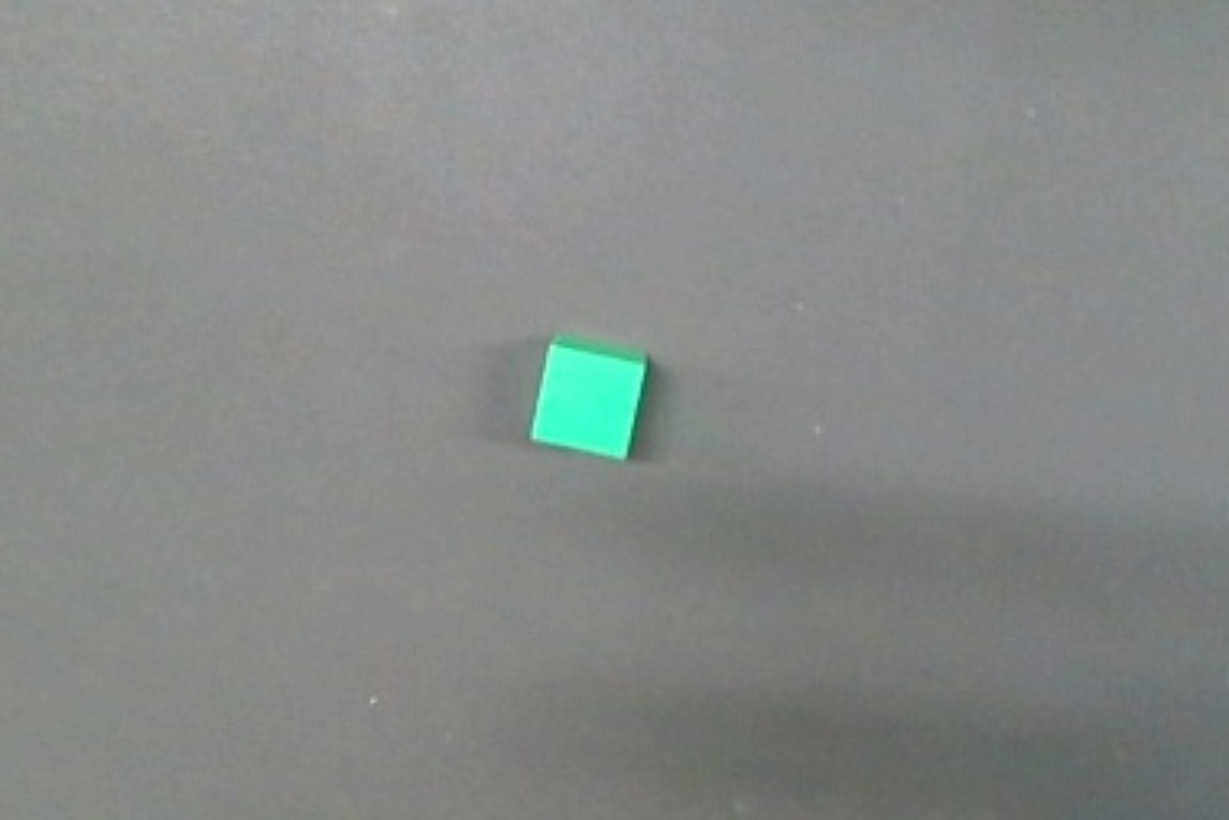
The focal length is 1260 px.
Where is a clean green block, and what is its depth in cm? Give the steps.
Location: (590, 388)
Endpoints: (578, 451), (600, 342)
Size in the image = √((600 - 578)² + (451 - 342)²) = 111 px
Actual size ≈ 4.0 cm
Depth = focal length × actual size / size in the image = 1260 × 4.0 / 111 = 45.4 cm
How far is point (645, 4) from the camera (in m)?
0.450
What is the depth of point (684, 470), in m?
0.493
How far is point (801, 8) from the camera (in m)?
0.448
